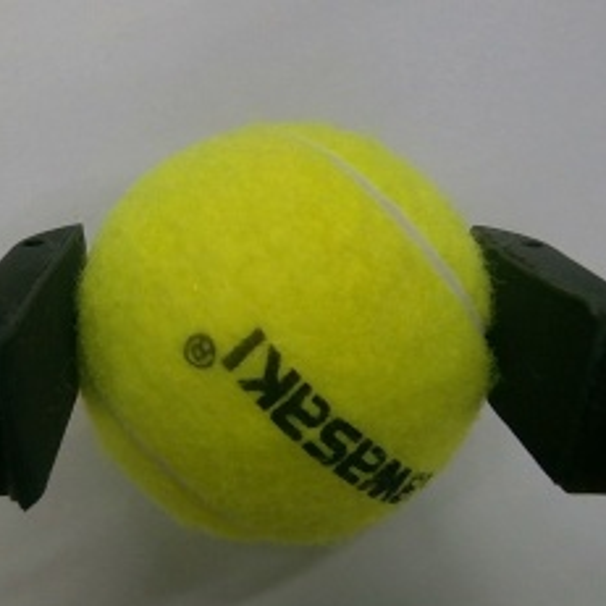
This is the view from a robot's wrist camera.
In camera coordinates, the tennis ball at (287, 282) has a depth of 0.078 m.
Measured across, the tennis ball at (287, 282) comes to 0.065 m.
